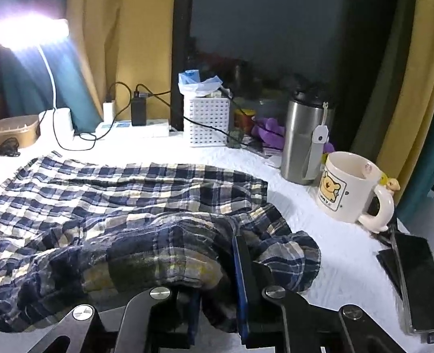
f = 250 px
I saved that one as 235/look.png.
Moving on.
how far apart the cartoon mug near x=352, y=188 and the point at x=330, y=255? Approx. 106 mm.
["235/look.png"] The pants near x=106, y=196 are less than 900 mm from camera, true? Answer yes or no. Yes.
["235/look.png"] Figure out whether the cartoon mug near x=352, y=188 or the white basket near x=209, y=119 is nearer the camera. The cartoon mug.
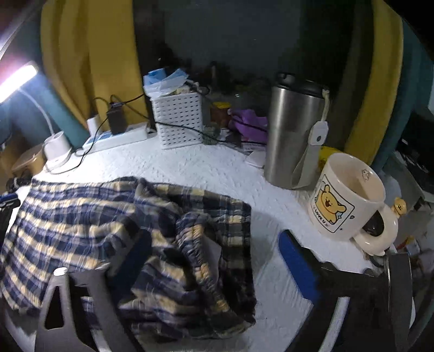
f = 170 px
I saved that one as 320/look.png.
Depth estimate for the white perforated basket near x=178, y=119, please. Approx. 306 mm.
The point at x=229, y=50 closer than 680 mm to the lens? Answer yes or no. Yes.
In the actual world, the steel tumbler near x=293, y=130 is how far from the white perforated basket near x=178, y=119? Approx. 219 mm.
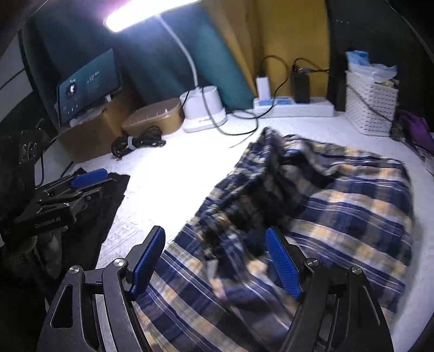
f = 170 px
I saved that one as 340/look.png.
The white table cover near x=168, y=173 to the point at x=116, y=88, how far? Approx. 296 mm.
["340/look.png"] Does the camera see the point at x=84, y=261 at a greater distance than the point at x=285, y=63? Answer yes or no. No.
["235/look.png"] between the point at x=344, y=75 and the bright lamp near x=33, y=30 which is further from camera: The point at x=344, y=75.
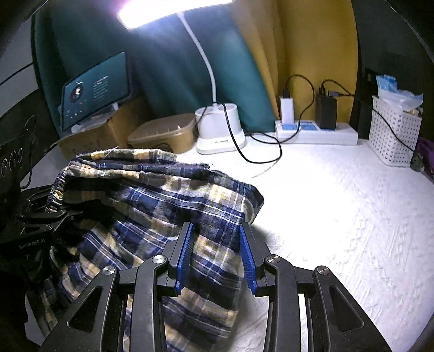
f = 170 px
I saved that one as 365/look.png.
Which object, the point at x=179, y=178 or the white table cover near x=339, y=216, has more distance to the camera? The white table cover near x=339, y=216.
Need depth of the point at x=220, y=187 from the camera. Approx. 124 mm.
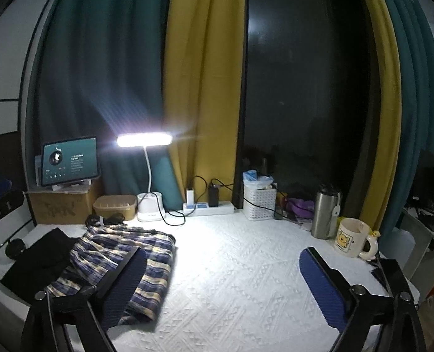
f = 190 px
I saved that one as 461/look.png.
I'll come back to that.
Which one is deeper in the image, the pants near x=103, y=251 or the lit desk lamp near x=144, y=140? The lit desk lamp.
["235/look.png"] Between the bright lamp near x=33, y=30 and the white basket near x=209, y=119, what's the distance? Approx. 435 mm.
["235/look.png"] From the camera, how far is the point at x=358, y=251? Approx. 304 mm.
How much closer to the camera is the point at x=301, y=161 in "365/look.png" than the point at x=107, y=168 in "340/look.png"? 92 mm.
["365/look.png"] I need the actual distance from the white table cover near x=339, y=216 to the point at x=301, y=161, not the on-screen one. Approx. 125 mm.
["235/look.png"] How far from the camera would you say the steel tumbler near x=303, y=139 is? Approx. 406 mm.
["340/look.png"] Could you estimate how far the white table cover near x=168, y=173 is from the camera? Approx. 269 mm.
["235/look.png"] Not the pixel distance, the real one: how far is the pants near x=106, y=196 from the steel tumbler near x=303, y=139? Approx. 341 mm.
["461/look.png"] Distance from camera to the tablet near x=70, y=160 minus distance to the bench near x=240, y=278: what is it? Approx. 162 mm.
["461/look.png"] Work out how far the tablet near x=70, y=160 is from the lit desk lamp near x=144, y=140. Approx. 335 mm.
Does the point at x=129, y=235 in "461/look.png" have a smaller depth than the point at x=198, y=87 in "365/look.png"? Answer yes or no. No.
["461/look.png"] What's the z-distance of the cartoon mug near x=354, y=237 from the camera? Approx. 395 mm.
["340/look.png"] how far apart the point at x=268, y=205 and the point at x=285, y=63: Approx. 334 mm.
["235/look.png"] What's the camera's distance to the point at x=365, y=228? Approx. 346 mm.
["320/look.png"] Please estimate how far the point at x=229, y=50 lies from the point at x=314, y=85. Approx. 292 mm.
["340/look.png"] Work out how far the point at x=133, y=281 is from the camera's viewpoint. Approx. 61 mm.
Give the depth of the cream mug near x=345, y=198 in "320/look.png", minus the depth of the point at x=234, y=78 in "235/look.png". -476 mm.
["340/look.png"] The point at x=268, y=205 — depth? Approx. 142 mm.
